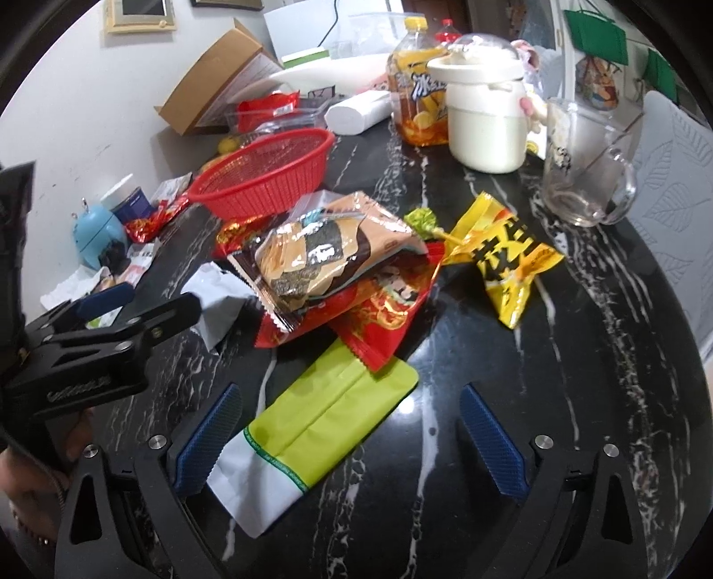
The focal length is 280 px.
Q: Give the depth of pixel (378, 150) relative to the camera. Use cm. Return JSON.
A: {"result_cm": 34.9}
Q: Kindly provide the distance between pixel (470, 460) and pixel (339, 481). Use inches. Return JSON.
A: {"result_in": 2.6}
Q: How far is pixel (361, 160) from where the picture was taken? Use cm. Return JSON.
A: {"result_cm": 33.4}
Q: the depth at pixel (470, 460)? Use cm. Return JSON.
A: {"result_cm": 10.9}
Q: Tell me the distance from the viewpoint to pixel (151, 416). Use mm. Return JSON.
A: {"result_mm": 154}
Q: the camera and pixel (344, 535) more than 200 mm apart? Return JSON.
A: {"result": false}
